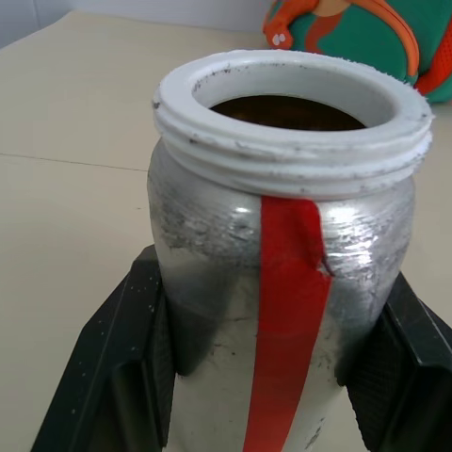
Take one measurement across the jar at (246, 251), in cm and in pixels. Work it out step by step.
Physical size ≈ 4.1 cm
Edge pixels: (156, 248), (402, 257)
Size in pixels = √((402 - 156)² + (257 - 248)²) = 246 px
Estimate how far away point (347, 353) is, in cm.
6.6
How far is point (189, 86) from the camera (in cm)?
6.1
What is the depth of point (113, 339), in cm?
6.0
